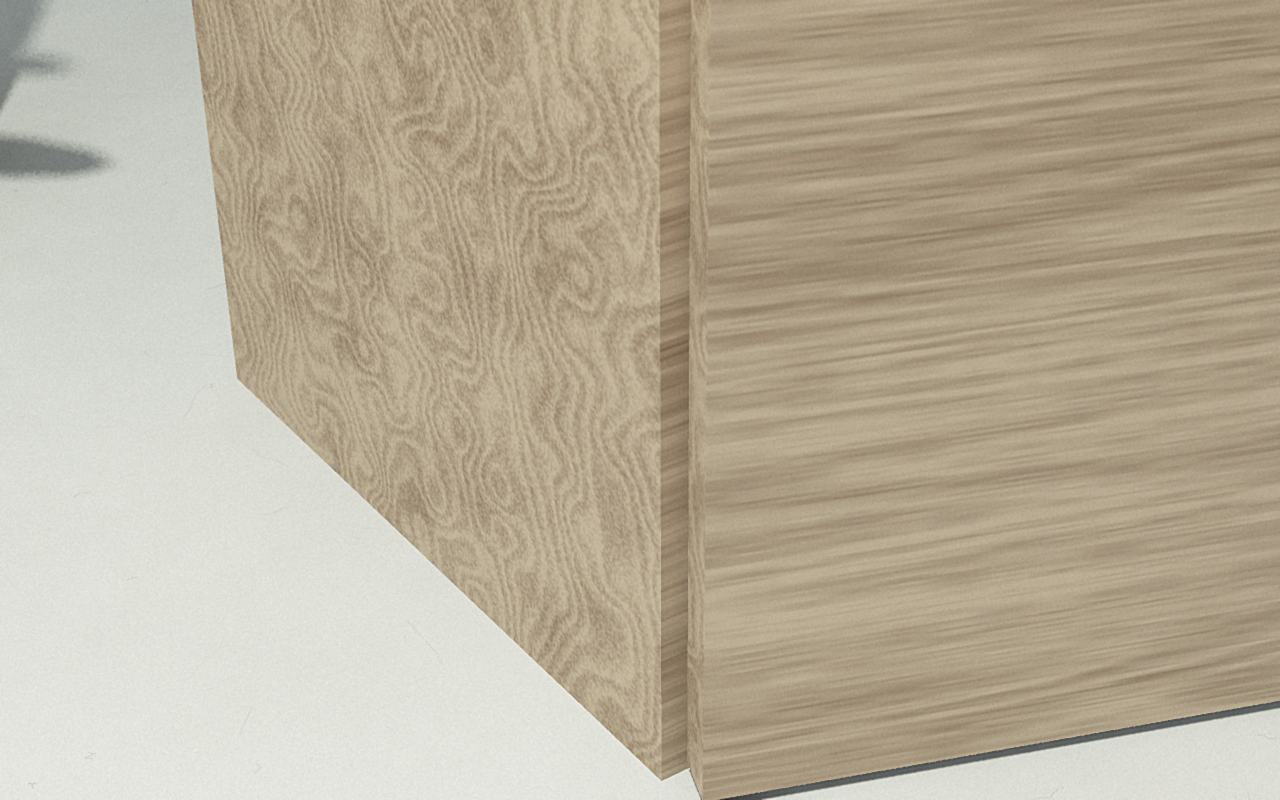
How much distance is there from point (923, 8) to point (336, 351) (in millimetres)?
235

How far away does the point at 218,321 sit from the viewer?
0.70 metres

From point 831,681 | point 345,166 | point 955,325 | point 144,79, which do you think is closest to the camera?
point 955,325

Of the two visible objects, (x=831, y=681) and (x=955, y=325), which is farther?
(x=831, y=681)

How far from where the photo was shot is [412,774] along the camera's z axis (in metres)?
0.52

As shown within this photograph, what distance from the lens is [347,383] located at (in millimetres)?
596

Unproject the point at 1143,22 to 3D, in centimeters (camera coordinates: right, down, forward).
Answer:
(9.7, -7.2, 42.5)

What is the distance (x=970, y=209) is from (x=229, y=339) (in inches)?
12.44

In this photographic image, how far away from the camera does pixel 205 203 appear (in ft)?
2.52

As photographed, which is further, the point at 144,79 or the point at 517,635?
the point at 144,79

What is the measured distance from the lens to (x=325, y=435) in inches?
24.44

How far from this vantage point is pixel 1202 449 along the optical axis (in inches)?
19.05

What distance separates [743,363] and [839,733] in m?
0.10

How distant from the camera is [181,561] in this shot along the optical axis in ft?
1.93

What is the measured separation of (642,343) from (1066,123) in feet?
0.32

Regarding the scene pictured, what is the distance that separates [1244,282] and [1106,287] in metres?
0.03

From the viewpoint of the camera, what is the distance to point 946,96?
16.64 inches

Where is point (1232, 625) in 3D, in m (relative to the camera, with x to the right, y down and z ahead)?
(0.137, 0.052, 0.514)

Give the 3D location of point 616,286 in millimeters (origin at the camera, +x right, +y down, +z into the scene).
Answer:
(-5, -23, 458)

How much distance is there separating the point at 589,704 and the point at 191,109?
387 mm

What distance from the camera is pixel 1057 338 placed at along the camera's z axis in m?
0.46

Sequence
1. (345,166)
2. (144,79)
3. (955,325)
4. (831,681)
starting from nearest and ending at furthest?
(955,325) < (831,681) < (345,166) < (144,79)

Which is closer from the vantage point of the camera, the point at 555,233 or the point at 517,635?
the point at 555,233
